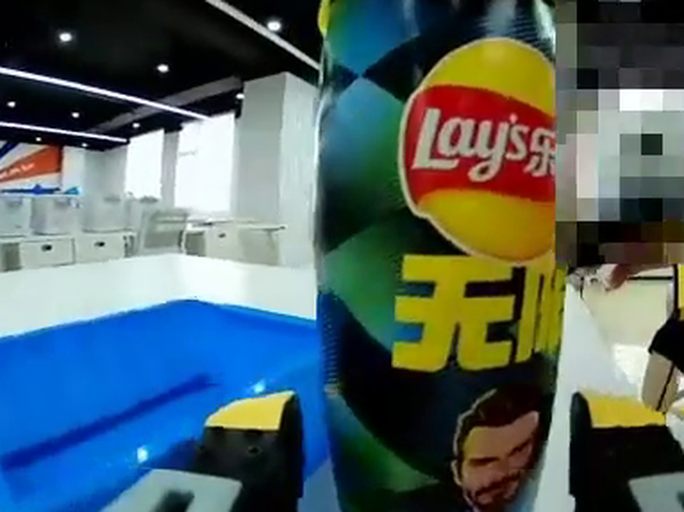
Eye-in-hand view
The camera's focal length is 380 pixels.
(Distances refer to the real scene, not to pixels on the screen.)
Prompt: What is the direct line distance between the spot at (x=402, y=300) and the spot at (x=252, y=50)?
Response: 181.1 inches

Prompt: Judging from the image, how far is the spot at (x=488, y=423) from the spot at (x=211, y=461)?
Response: 2.5 inches

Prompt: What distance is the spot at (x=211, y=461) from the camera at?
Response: 3.0 inches

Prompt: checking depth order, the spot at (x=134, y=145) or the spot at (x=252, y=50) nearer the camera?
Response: the spot at (x=252, y=50)

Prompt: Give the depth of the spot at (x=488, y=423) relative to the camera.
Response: 2.7 inches

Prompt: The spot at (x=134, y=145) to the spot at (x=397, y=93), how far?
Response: 292.8 inches

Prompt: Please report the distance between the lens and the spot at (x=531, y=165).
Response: 2.5 inches

